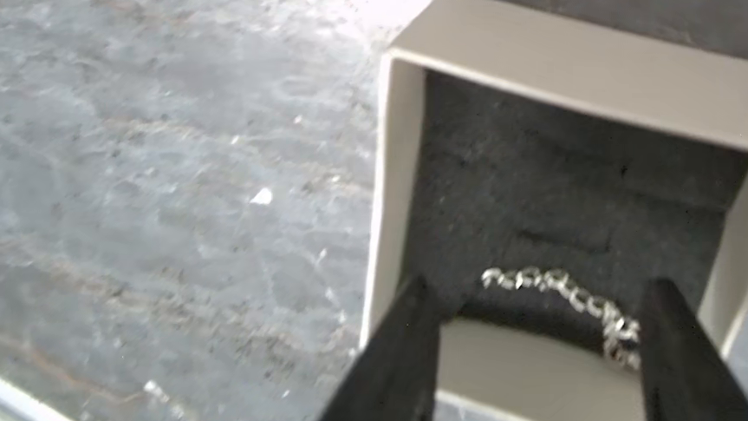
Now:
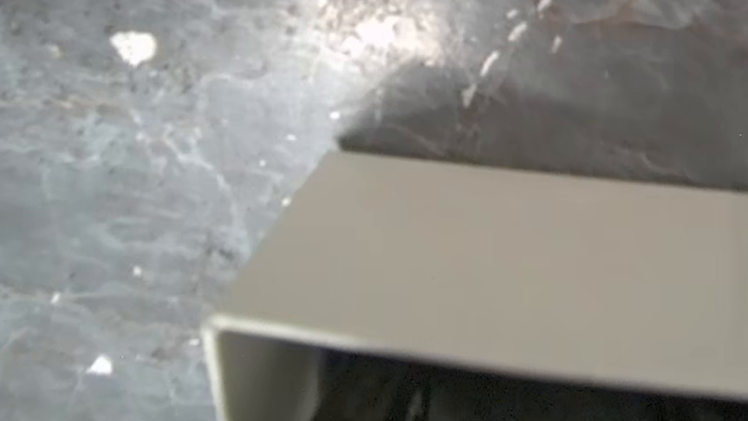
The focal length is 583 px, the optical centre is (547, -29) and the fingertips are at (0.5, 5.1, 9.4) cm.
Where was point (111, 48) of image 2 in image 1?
out of view
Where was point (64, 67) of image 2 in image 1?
out of view
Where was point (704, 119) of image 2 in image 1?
[733, 6]
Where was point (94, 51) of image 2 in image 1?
out of view
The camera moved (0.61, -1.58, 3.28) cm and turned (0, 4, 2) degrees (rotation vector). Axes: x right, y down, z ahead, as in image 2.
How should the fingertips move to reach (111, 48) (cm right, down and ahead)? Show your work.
Match in image 1: out of view, so can't triangulate
Depth by eye: about 9.8 cm
Right of the camera = (x - centre x) * depth / focal length = (111 - 547) * 9.8 / 583 = -7.3 cm
Down from the camera = (y - centre y) * depth / focal length = (48 - (-29)) * 9.8 / 583 = 1.3 cm
From the fingertips = (right, down, depth) - fingertips = (-7.3, 1.3, 9.8) - (0.5, 5.1, 9.4) = (-7.8, -3.8, 0.4) cm
If I closed now, would that point be between the fingertips? no
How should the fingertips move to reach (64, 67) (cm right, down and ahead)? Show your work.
Match in image 1: out of view, so can't triangulate
Depth by eye: about 10.0 cm
Right of the camera = (x - centre x) * depth / focal length = (64 - 547) * 10.0 / 583 = -8.3 cm
Down from the camera = (y - centre y) * depth / focal length = (67 - (-29)) * 10.0 / 583 = 1.6 cm
From the fingertips = (right, down, depth) - fingertips = (-8.3, 1.6, 10.0) - (0.5, 5.1, 9.4) = (-8.8, -3.5, 0.6) cm
If I closed now, would that point be between the fingertips? no
